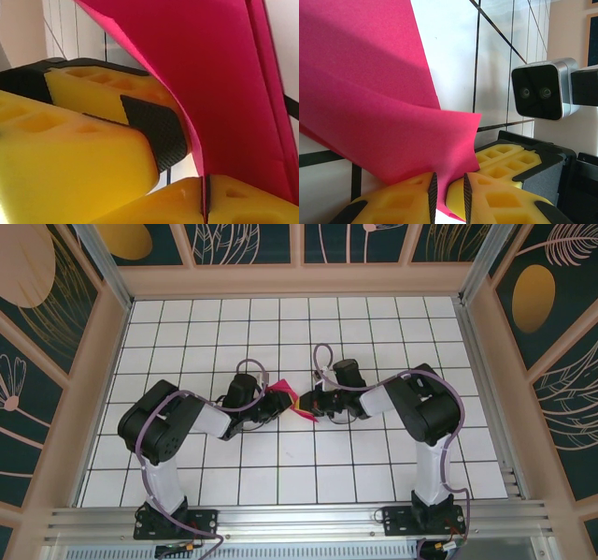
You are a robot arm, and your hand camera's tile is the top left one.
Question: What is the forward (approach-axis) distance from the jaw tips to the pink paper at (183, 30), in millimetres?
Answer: Estimated 30 mm.

